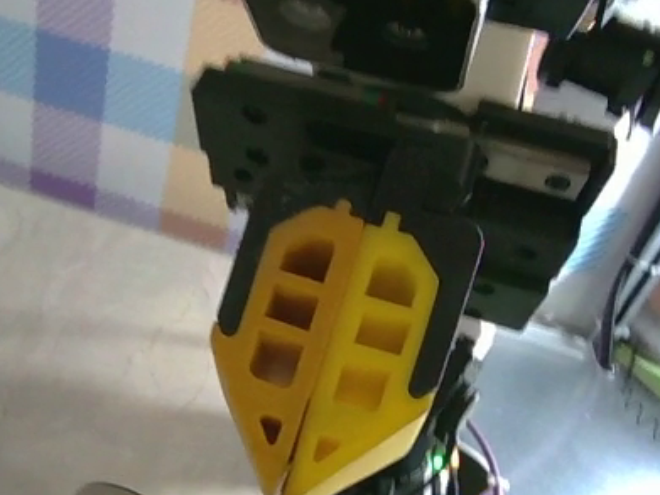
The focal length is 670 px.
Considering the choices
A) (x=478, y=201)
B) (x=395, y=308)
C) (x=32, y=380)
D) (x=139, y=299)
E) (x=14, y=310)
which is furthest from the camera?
(x=139, y=299)

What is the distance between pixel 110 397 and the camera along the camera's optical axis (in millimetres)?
533

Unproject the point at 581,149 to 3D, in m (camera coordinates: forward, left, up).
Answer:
(0.160, -0.059, 0.023)

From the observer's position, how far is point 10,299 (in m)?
0.60

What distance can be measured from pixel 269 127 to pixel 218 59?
2.021 ft

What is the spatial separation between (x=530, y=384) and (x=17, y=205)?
597 mm

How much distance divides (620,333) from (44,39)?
2.459 feet

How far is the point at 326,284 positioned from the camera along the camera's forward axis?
145 millimetres

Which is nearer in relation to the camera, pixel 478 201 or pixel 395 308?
pixel 395 308

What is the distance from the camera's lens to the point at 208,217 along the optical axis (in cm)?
83.6

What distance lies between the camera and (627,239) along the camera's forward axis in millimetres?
762

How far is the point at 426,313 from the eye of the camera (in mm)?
142

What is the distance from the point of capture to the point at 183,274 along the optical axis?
27.82 inches

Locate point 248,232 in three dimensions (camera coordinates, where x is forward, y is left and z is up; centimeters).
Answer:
(14.8, 1.8, 0.3)

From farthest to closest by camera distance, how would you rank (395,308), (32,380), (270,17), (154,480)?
(32,380) > (154,480) > (395,308) > (270,17)

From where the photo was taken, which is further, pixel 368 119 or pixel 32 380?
pixel 32 380

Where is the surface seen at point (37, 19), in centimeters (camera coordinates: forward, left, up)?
(74.7, 33.0, 25.7)

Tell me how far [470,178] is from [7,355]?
503 mm

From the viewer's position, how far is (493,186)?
174 mm

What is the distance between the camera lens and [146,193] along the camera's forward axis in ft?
2.73

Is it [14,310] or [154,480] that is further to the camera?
[14,310]

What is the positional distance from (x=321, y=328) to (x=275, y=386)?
1.6 cm

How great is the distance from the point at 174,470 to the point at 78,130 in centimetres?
48.1
